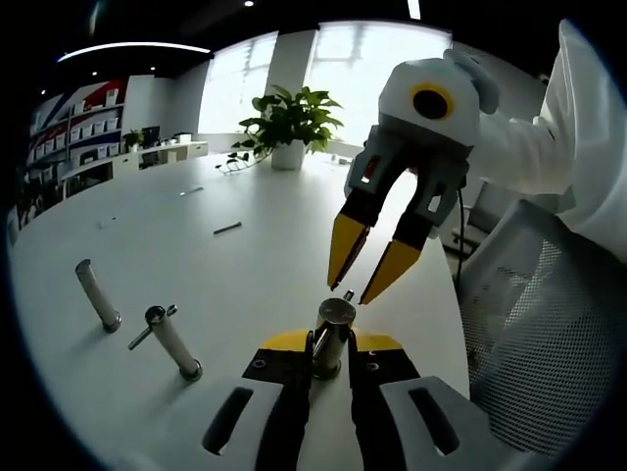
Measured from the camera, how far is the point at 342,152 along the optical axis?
91.18 inches

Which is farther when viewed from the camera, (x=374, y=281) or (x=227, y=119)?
(x=227, y=119)

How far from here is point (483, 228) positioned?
5.136 ft

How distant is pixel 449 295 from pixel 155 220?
18.87 inches

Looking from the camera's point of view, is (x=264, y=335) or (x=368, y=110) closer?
(x=264, y=335)

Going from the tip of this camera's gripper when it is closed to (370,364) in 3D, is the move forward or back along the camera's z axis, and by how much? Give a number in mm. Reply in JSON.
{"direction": "back", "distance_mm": 44}

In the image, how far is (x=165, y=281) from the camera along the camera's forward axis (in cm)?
17.1

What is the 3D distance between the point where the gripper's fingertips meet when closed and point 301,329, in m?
0.057

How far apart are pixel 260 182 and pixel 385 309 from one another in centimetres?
50.4

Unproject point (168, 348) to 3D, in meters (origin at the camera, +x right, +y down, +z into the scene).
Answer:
(-0.089, 0.062, 0.080)

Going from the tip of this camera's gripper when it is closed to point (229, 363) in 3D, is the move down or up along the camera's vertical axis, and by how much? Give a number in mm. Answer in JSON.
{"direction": "down", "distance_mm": 31}

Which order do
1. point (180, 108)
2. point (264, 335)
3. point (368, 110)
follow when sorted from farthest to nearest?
point (180, 108) > point (368, 110) > point (264, 335)

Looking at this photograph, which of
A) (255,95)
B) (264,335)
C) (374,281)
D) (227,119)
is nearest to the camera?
(374,281)

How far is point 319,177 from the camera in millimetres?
754

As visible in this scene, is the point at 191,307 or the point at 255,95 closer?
the point at 191,307

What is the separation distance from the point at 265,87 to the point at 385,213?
2978 mm

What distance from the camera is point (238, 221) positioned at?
323 mm

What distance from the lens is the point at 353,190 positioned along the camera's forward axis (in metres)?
0.141

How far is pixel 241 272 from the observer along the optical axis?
0.705ft

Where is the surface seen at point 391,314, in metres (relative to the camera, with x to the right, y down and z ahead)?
(0.065, 0.075, 0.194)

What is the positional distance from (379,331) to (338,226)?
4.22 inches

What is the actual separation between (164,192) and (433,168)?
0.563 meters

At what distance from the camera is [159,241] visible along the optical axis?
227 mm

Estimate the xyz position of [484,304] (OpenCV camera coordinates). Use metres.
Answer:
(0.203, 0.083, 0.202)

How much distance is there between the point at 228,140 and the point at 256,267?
3615 mm

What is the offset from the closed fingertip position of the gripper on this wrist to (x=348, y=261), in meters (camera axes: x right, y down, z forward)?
(0.010, -0.045, 0.018)

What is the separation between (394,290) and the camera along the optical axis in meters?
0.229
